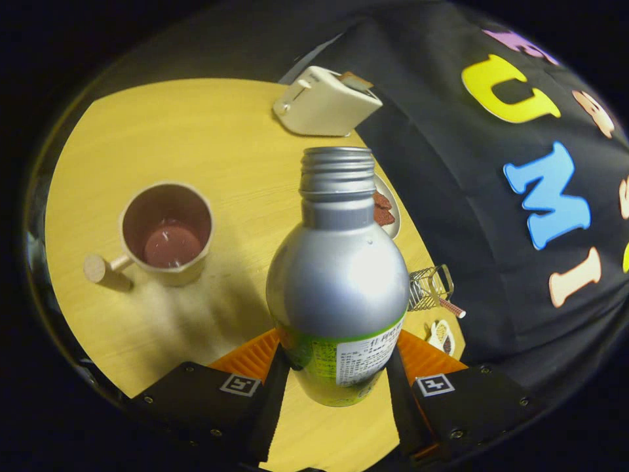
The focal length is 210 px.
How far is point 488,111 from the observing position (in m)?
0.378

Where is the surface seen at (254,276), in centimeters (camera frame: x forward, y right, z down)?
(27.0, -8.0, 5.9)

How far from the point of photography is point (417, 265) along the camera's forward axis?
48.5 centimetres

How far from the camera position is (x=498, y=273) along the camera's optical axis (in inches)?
20.04

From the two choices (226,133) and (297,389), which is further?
(226,133)

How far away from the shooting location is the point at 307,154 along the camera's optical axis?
2.97 inches

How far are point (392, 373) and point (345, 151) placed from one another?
0.122 metres

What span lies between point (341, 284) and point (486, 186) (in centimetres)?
67.9

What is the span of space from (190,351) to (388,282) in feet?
0.800

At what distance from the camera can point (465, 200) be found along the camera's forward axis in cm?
53.9

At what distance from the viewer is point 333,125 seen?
0.457 m

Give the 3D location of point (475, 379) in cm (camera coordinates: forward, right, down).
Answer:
(5.0, 6.5, 7.0)

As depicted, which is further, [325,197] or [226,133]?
[226,133]

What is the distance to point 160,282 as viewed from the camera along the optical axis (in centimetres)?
20.4

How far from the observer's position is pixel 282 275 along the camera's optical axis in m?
0.080

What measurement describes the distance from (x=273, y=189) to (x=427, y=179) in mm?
510

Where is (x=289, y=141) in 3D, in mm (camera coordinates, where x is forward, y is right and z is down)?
(435, -62, -240)

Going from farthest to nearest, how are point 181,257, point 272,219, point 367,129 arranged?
1. point 367,129
2. point 272,219
3. point 181,257

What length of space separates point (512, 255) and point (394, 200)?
46.5 cm

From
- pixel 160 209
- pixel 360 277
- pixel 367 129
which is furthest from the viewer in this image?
pixel 367 129

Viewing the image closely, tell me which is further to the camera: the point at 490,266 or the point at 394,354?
the point at 490,266

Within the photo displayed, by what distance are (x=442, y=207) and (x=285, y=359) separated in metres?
0.678

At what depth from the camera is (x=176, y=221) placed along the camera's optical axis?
0.216 metres
